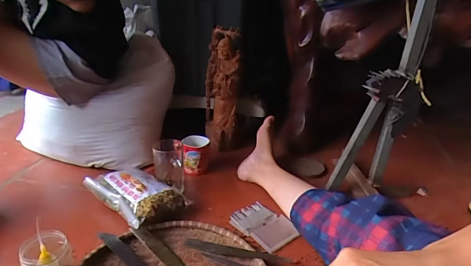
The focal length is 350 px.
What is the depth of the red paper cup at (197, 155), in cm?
98.4
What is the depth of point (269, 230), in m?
0.765
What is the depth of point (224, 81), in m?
1.032
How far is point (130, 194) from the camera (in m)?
0.780
